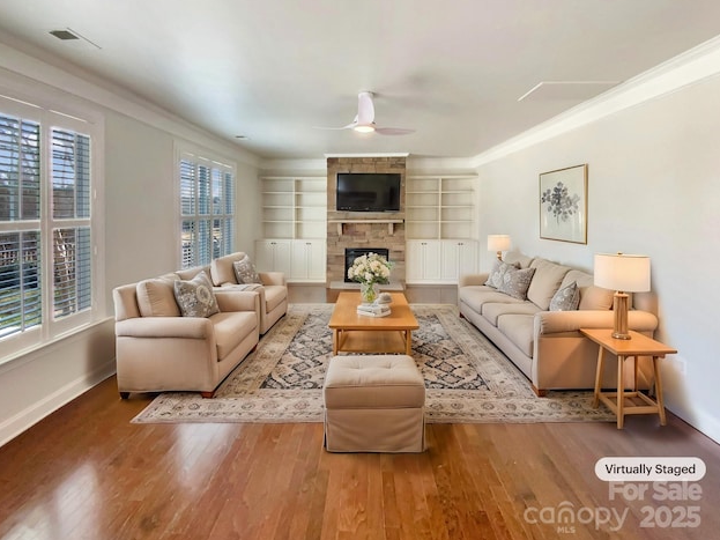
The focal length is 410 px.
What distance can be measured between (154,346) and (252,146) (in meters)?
4.73

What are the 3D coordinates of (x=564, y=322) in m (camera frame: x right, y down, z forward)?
(1.66, 0.42, 3.37)

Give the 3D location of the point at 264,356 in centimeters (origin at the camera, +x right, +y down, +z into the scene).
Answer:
(-100, 90, 430)

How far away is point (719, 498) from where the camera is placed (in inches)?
86.9

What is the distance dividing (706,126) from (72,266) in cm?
491

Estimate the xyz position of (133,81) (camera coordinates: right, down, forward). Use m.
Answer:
(-2.00, -1.66, 3.64)

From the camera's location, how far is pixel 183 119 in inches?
200

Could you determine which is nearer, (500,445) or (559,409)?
(500,445)

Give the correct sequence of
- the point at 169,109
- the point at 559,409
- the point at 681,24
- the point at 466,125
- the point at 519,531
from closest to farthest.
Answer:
the point at 519,531, the point at 681,24, the point at 559,409, the point at 169,109, the point at 466,125

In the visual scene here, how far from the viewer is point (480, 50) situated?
2933mm

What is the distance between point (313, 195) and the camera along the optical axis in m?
9.05

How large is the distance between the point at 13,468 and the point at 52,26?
8.80ft

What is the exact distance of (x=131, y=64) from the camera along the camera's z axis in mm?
3223

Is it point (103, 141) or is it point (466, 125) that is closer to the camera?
point (103, 141)

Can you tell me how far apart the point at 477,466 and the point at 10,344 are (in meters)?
3.16

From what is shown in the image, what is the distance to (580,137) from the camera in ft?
15.0

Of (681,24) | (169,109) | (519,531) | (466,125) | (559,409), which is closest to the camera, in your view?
(519,531)

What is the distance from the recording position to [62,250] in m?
3.26

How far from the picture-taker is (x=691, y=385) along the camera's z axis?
120 inches

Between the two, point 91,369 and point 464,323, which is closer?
point 91,369

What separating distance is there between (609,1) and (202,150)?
201 inches

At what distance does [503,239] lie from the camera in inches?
241

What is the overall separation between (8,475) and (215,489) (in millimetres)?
1203
